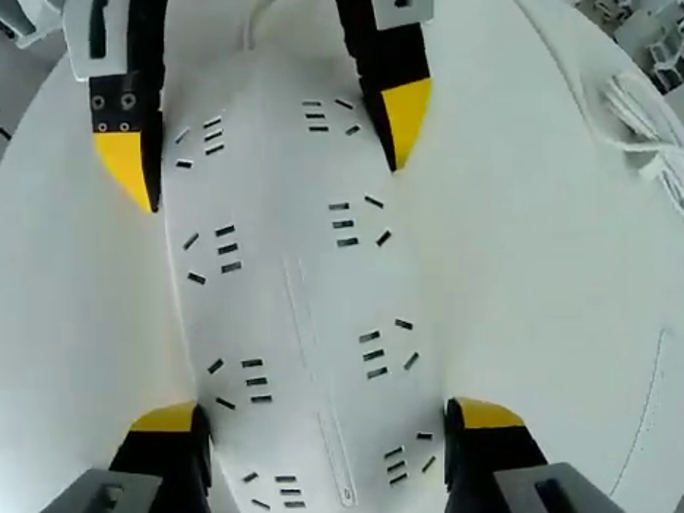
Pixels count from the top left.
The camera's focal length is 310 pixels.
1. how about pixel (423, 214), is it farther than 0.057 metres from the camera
yep
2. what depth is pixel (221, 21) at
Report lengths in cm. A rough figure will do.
14
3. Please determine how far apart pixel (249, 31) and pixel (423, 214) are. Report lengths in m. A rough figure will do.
0.14
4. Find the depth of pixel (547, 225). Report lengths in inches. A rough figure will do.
6
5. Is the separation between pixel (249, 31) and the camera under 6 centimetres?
nope
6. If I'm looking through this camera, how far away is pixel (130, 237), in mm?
118
